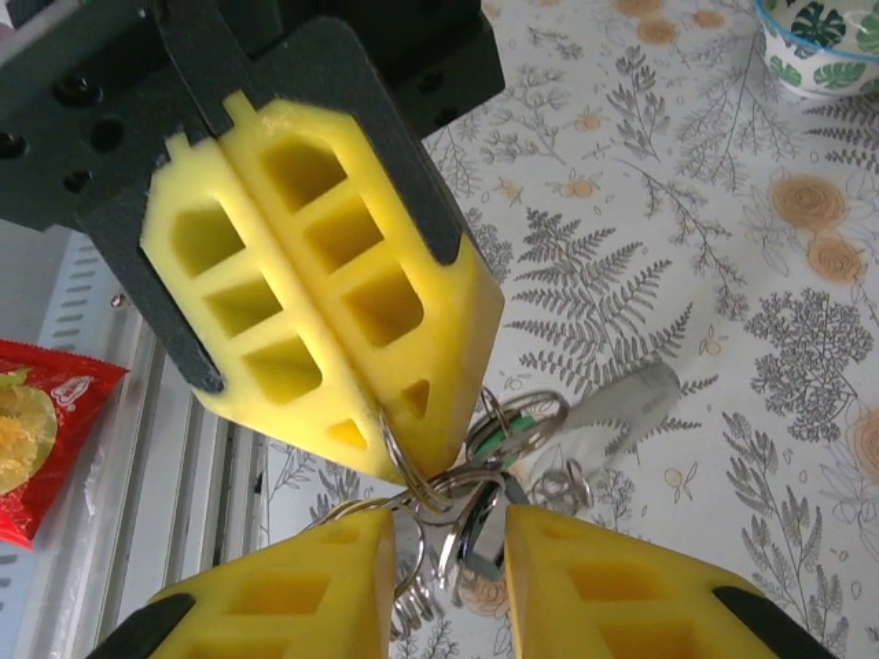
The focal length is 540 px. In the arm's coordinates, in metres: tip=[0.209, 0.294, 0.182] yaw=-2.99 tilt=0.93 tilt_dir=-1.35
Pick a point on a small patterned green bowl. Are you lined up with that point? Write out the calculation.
Small patterned green bowl: pixel (834, 55)
Where the gripper would land, going straight down: (483, 581)
Error right in the image ≈ 0.208 m
Error up in the image ≈ 0.256 m
Image right, in the arm's axes = (cos(yaw), sin(yaw)) = (cos(-2.99), sin(-2.99)) = (-0.989, -0.151)
Image up, in the arm's axes = (-sin(yaw), cos(yaw)) = (0.151, -0.989)
Move = error right × image right + error up × image up = 0.208 × (-0.989, -0.151) + 0.256 × (0.151, -0.989) = (-0.167, -0.285) m
Goal = tip + move = (0.209, 0.294) + (-0.167, -0.285) = (0.042, 0.009) m
Length of the move = √((-0.167)² + (-0.285)²) = 0.330 m
Lined up (within 0.02 m)? 0.330 ≥ 0.02, so no
